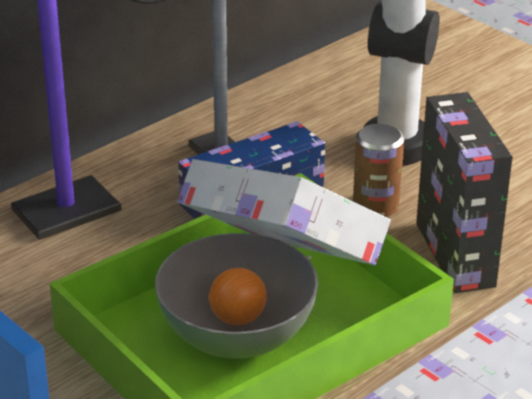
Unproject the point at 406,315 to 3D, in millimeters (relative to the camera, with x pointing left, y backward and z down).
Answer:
(-172, -1705, 141)

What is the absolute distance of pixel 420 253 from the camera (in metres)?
1.902

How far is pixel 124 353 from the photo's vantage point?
161.6 centimetres

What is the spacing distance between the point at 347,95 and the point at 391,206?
344 mm

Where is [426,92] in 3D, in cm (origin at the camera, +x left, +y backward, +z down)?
(-26.0, -225.6, -17.2)

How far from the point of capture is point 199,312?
69.91 inches

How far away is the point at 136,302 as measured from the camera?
71.17 inches

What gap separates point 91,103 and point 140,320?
0.460m

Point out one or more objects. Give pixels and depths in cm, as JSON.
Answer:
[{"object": "bowl", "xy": [219, 256], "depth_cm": 179.8}]

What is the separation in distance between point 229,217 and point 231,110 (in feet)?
1.720

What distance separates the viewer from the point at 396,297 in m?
1.818

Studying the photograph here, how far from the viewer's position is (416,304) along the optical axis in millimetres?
1708

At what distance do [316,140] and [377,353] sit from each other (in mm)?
403

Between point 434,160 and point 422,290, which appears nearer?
point 422,290

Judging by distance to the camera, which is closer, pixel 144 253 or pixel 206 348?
pixel 206 348

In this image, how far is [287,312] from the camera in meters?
1.764

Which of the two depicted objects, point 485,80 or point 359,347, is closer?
point 359,347

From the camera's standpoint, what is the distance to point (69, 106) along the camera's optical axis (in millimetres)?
2083
